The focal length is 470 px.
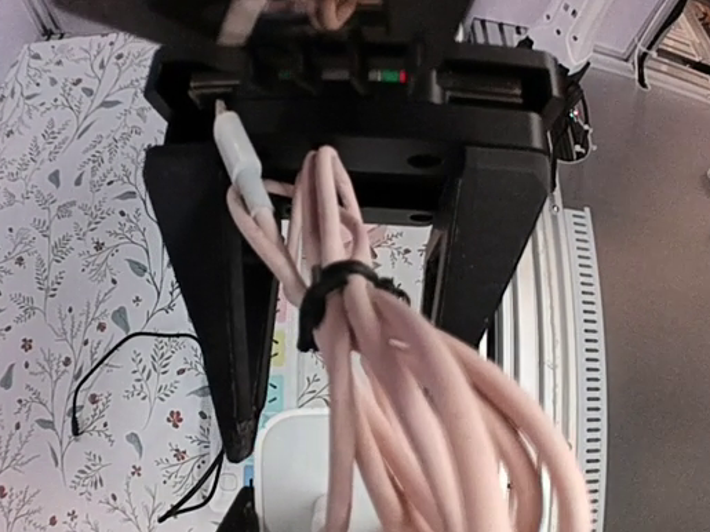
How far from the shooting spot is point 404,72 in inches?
3.71

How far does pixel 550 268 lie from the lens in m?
0.51

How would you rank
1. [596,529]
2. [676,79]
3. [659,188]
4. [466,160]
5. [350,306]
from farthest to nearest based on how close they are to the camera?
[676,79]
[659,188]
[596,529]
[466,160]
[350,306]

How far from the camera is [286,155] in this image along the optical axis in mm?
103

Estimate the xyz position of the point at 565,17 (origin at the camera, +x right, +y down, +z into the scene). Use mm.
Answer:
(206, -239, 380)

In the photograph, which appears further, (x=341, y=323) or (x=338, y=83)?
(x=338, y=83)

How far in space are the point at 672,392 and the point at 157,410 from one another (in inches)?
22.62

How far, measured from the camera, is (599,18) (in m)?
0.36

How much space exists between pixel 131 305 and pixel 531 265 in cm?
44.0

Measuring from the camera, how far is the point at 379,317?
6.6 cm

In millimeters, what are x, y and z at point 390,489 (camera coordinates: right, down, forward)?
(6, 35, 69)

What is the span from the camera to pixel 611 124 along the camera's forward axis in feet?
1.97

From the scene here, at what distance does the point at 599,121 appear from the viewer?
23.61 inches

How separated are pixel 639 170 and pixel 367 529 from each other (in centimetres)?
66.2

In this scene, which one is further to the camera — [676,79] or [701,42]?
[701,42]

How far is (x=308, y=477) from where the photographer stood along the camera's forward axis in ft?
0.27

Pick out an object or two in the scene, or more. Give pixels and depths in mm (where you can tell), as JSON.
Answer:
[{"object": "white plug", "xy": [319, 524], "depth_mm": 80}, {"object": "coiled pink cable", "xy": [423, 427]}]

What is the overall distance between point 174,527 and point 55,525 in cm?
13.7
